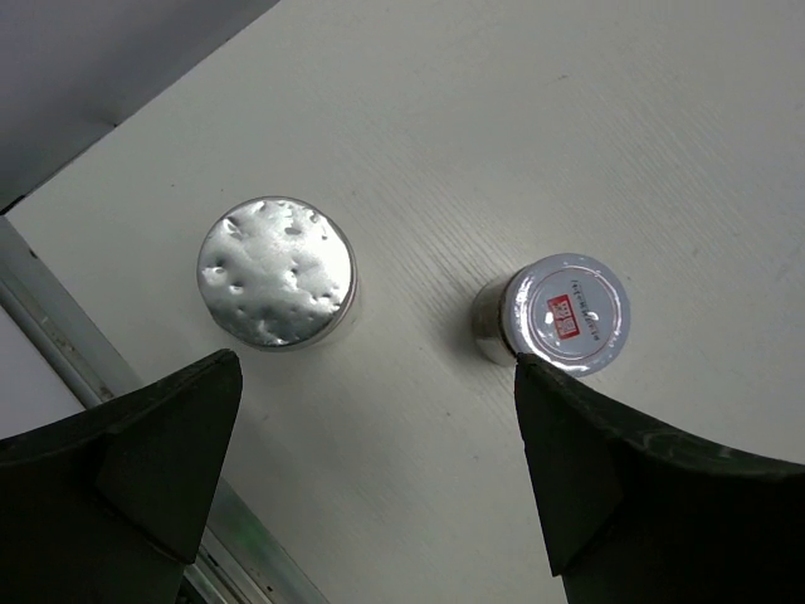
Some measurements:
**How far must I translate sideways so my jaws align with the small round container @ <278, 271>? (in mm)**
Should be 37 millimetres left.

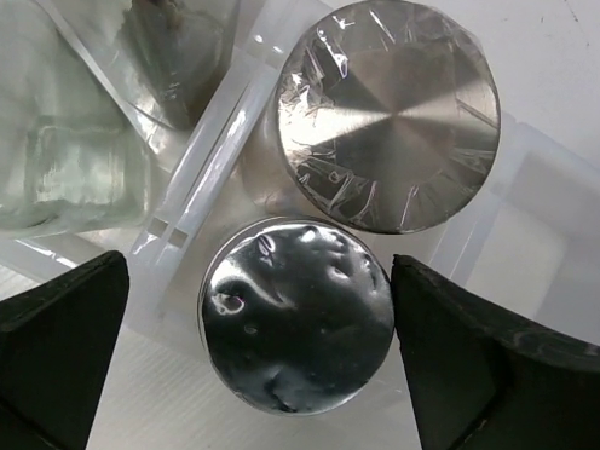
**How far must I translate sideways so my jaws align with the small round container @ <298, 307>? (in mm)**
Should be 12 millimetres right.

